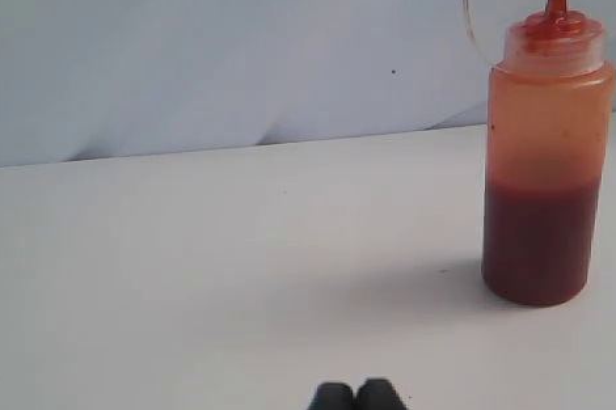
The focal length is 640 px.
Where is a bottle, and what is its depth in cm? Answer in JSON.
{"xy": [548, 165], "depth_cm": 37.6}
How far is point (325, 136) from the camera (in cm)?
70.5
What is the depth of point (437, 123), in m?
0.71
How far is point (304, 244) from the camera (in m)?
0.53
